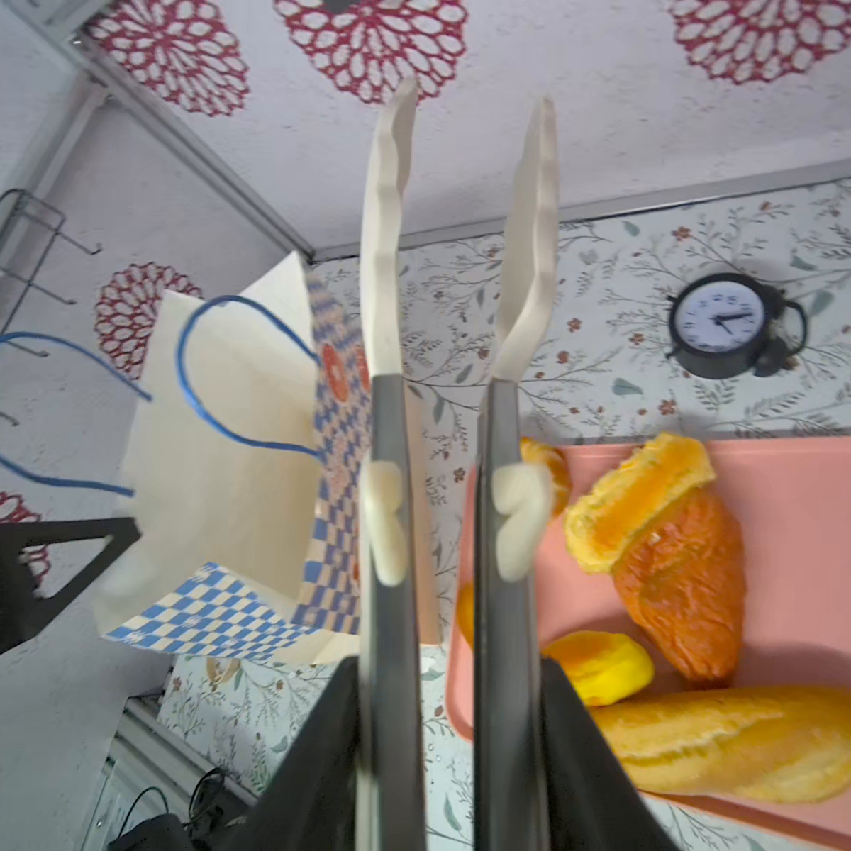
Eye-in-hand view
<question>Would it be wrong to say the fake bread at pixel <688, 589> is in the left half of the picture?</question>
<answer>yes</answer>
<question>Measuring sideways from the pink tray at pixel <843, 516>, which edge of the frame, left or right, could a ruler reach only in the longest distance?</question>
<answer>left</answer>
